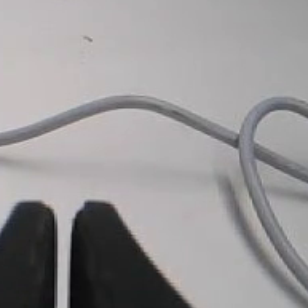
Point (27, 190) and point (10, 27) differ in depth, and the closer of them is point (27, 190).
Point (43, 61) and point (238, 203) differ in depth, and the closer of them is point (238, 203).
Point (123, 270) and point (50, 13) differ in depth, and the closer of them is point (123, 270).
The strip at (118, 104) is at a depth of 44 centimeters.
From the lens, point (195, 147) is about 43 centimeters away.
Between the strip at (118, 104) and point (238, 203), the distance is 9 centimeters.
